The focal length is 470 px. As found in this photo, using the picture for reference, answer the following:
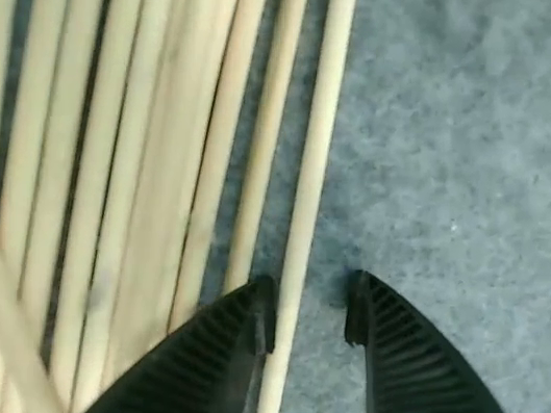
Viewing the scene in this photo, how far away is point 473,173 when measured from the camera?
11.7 centimetres

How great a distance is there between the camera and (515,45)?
11.1cm

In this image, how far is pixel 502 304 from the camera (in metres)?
0.127

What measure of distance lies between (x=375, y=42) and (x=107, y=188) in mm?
70

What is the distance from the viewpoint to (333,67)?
10.5 cm

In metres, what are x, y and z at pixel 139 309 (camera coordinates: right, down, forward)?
(-0.032, 0.024, 0.114)

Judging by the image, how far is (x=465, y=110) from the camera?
0.371 ft

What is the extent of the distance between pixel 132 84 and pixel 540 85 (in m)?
0.098

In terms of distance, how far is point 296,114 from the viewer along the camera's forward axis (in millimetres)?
110

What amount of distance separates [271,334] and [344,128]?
54 mm

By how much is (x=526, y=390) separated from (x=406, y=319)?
6.5 centimetres

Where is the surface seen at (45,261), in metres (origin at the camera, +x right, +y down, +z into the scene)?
(-0.051, 0.012, 0.109)

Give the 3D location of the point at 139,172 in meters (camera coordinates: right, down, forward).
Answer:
(-0.030, -0.008, 0.107)

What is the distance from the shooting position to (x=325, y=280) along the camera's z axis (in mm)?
119

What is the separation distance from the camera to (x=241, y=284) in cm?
11.7

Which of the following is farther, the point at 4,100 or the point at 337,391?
the point at 337,391

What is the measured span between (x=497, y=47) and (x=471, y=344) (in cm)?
8.0

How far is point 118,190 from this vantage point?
0.107 m

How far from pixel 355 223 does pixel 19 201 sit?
7.5 centimetres
